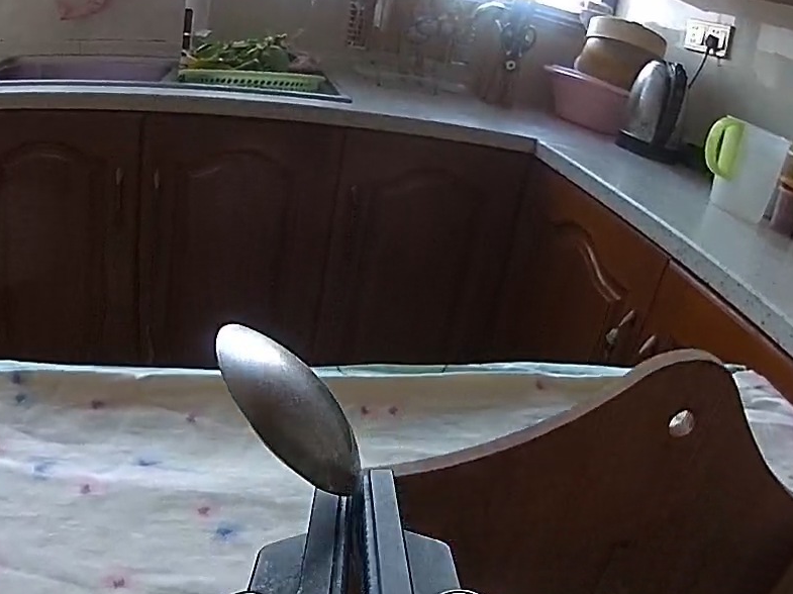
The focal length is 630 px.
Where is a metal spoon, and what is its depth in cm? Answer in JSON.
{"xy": [278, 393], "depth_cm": 9.8}
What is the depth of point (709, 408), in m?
0.123
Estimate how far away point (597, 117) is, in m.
1.357
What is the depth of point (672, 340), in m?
0.723
